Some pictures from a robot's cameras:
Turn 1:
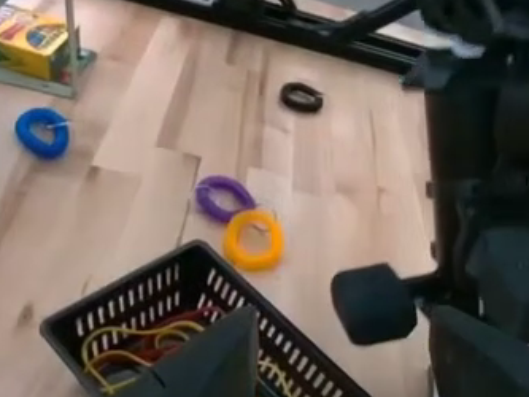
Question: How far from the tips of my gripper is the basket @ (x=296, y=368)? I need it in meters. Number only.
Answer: 0.216

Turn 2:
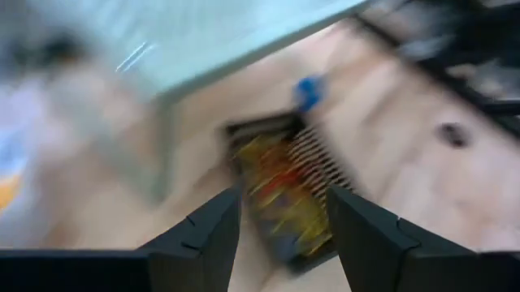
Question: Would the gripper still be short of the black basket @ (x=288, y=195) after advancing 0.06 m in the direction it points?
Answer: Yep.

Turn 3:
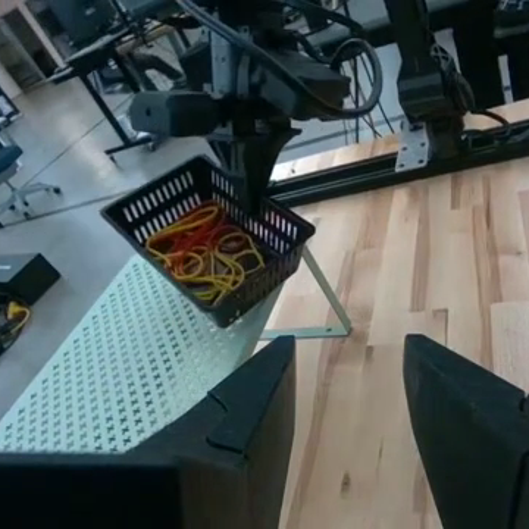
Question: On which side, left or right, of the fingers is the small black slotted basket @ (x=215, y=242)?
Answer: left

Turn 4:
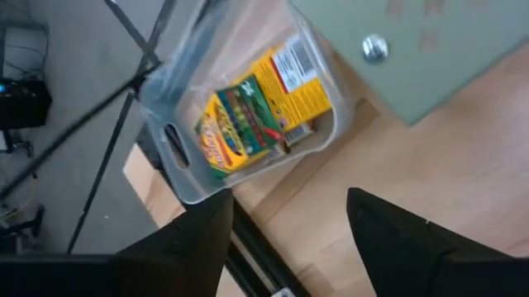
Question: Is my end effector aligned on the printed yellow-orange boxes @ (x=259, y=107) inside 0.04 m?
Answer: Yep.

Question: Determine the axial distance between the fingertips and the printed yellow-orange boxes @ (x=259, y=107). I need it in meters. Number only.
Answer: 0.161

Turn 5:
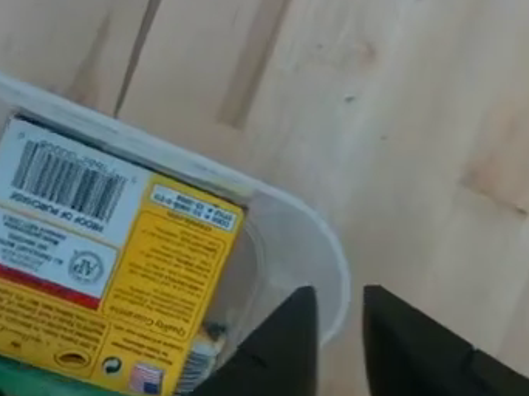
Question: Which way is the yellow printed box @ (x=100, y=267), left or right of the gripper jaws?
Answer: left

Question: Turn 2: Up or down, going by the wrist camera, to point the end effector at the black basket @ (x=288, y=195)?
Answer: down

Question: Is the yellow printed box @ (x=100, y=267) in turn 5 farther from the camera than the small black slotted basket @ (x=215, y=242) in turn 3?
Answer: Nope.

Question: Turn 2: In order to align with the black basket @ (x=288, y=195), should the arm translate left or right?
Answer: right

